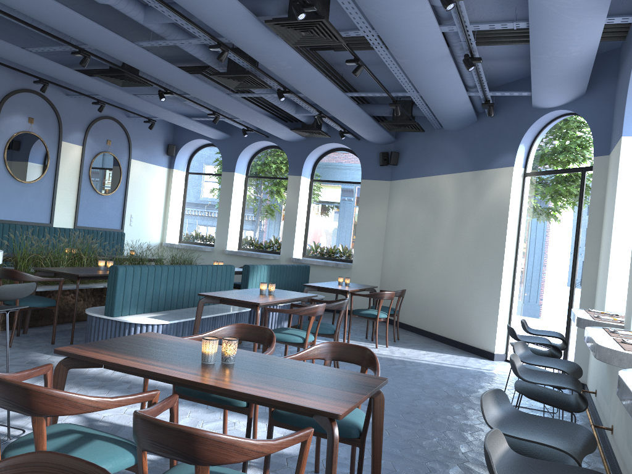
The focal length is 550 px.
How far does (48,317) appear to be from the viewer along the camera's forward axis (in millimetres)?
6746

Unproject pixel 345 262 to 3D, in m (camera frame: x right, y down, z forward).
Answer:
(0.60, 0.53, 11.28)

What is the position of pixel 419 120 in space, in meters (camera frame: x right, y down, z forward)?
(1.87, -2.10, 9.82)

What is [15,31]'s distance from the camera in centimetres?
777

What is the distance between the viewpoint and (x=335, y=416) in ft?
6.68

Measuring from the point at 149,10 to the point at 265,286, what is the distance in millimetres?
3229

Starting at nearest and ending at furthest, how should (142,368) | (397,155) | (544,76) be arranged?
(142,368)
(544,76)
(397,155)

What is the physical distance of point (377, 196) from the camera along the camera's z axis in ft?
35.0

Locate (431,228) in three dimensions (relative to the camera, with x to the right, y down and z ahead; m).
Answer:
(1.94, -0.14, 9.16)

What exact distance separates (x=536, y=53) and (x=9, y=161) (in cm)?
788

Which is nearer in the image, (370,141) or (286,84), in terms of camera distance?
(286,84)

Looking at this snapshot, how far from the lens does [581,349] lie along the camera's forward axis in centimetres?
622

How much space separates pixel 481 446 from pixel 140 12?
211 inches

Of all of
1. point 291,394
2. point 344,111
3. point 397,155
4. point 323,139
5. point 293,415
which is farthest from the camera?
point 323,139

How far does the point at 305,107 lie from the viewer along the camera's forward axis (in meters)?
8.78

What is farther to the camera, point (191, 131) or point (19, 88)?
point (191, 131)

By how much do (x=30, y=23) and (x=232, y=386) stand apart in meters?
6.12

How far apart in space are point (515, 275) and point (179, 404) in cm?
508

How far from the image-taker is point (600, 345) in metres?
2.84

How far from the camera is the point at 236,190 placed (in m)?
12.0

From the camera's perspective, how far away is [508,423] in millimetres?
2187

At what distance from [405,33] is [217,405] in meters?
3.71

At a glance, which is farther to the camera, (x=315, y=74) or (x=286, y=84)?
(x=286, y=84)
